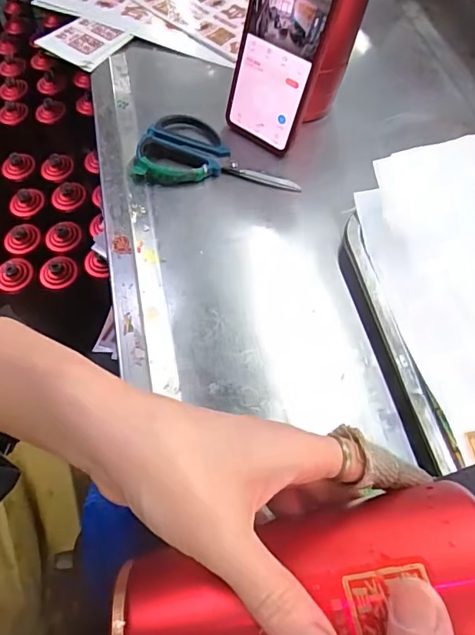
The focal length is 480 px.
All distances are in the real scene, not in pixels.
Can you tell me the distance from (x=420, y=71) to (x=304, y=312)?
385 mm

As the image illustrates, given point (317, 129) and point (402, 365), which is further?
point (317, 129)

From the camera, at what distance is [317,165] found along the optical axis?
1.635 feet

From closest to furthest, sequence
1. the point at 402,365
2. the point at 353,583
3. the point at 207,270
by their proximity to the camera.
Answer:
the point at 353,583 → the point at 402,365 → the point at 207,270

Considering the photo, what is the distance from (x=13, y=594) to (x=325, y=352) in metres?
0.285

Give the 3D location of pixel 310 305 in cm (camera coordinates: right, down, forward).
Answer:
(5.8, -1.2, 41.0)

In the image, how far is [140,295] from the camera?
0.399 meters

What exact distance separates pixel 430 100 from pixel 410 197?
0.192 m

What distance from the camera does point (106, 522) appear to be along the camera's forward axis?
0.919ft

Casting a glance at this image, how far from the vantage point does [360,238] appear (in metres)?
0.422

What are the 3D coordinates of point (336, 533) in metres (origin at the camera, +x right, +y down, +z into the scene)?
(0.041, 0.094, 0.221)

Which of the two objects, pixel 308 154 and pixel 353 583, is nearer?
pixel 353 583

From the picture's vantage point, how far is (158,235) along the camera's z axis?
430 millimetres

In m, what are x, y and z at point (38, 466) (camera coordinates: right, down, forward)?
(-0.184, 0.135, 0.428)

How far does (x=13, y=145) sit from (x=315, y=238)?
0.953 m

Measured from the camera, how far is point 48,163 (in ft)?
3.320

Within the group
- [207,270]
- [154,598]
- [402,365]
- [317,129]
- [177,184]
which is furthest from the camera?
[317,129]

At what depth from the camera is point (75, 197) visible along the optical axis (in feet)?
3.205

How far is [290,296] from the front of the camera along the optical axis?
0.412 meters

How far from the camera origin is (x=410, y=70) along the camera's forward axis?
1.939ft

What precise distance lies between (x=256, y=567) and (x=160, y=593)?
7.0cm

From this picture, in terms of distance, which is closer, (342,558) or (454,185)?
(342,558)

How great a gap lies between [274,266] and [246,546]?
27.7 centimetres
